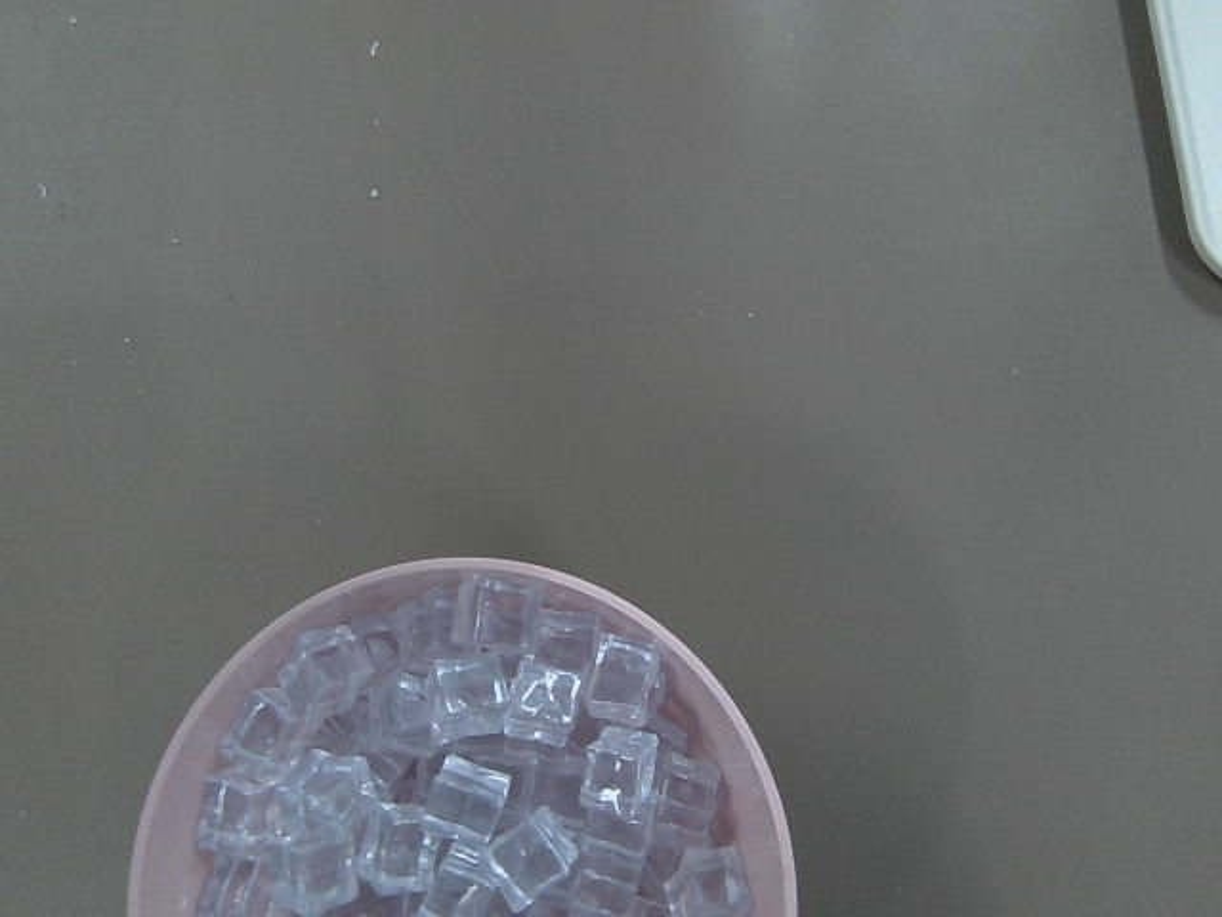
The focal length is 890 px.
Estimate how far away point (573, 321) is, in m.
0.39
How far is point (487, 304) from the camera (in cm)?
39.0
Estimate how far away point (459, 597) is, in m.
0.29
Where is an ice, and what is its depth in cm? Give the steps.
Location: (531, 854)
Edge pixels: (497, 883), (564, 833)
Span in pixels = sqrt((564 - 497)^2 + (883 - 833)^2) = 84 px
Real span: about 2.7 cm
Distance from the camera = focal length * real span / span in pixels = 890 * 2.7 / 84 = 28.6 cm
